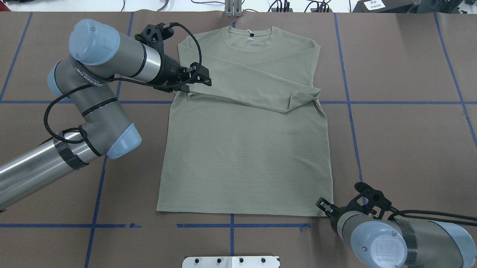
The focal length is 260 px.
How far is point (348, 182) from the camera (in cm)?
80.0
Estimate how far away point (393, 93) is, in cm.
91.6
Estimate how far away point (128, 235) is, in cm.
74.2
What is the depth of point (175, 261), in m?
0.72
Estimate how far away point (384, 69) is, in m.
0.95
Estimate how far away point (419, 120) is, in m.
0.88
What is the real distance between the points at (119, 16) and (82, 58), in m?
0.71
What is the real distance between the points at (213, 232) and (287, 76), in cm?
57.8
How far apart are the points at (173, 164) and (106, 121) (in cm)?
33.0
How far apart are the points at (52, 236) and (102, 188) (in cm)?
17.8
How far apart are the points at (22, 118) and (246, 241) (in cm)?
83.0
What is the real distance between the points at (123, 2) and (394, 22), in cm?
116.8
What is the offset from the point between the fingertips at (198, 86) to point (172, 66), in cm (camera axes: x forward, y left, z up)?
-14.3, 3.6, 1.8
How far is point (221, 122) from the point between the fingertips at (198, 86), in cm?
18.2
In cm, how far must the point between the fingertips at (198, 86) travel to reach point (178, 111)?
19.3
